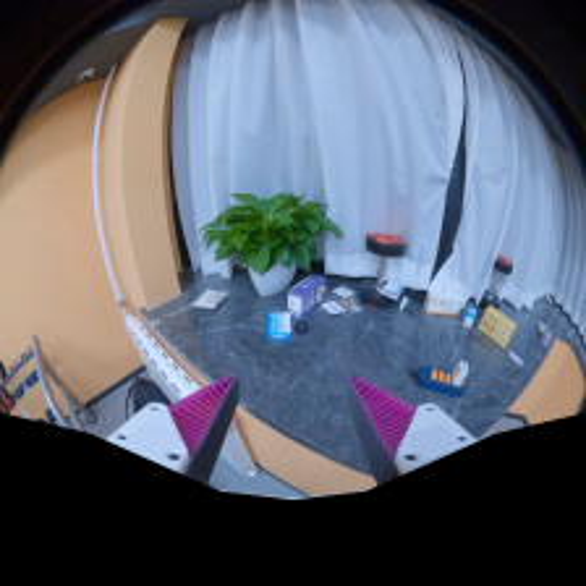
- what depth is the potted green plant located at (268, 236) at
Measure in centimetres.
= 70.9
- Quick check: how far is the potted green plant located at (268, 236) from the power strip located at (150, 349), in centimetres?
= 66.7
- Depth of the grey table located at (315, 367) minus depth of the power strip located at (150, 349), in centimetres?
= -18.2
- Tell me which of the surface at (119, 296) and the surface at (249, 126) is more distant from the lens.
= surface at (119, 296)
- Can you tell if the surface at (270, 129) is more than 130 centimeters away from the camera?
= no
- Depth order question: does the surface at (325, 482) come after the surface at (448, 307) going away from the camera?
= no
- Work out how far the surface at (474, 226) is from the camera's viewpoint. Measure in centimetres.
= 65.6
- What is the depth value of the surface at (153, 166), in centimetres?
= 62.2
